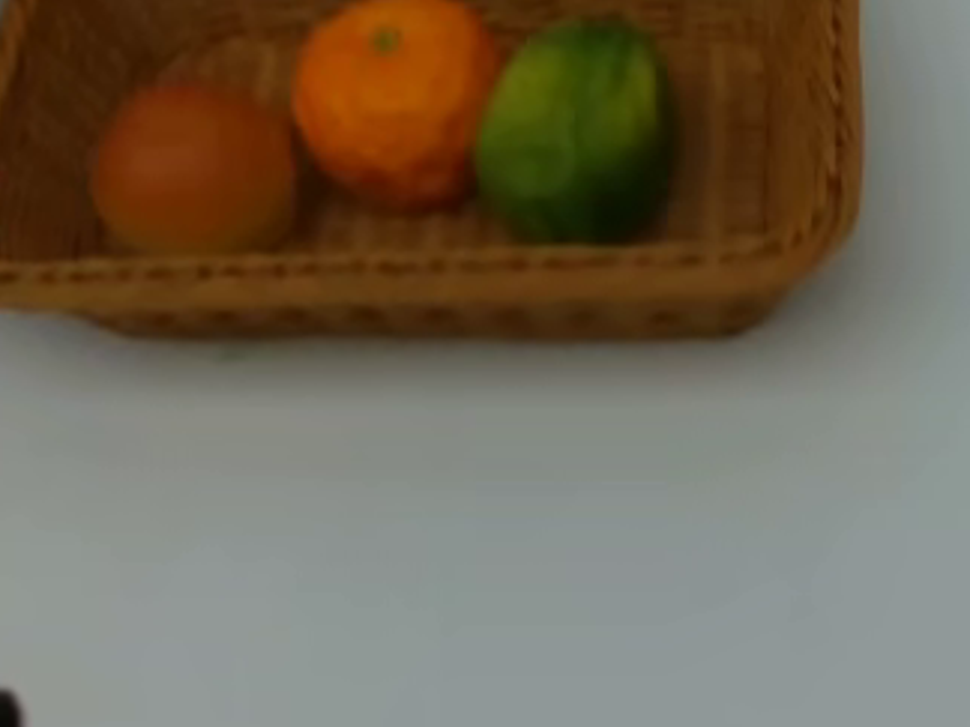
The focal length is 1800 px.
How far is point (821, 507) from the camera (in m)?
0.551
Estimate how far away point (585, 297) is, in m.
0.531
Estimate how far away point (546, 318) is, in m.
0.576
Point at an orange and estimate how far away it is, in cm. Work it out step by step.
Location: (399, 67)
Edges: (298, 76), (477, 116)
Apparent size = √((477 - 298)² + (116 - 76)²) = 183 px
True size ≈ 6.2 cm
Depth = focal length · true size / apparent size = 1800 · 6.2 / 183 = 61.0 cm
